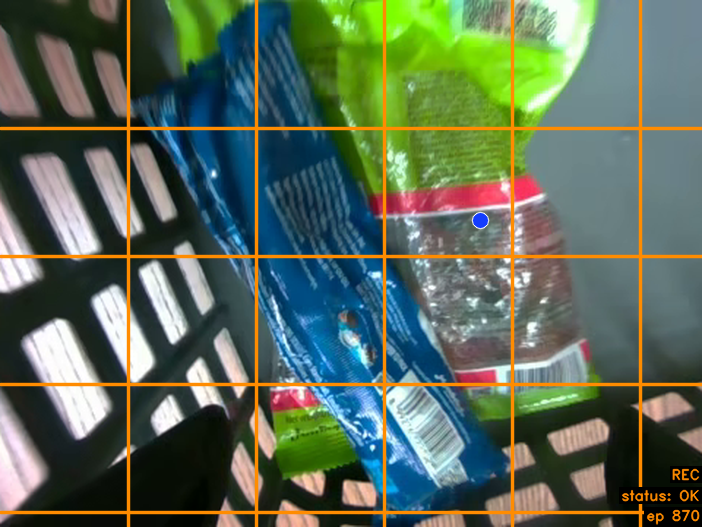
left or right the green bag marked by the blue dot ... right
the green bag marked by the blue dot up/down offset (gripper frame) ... up by 1.1 centimeters
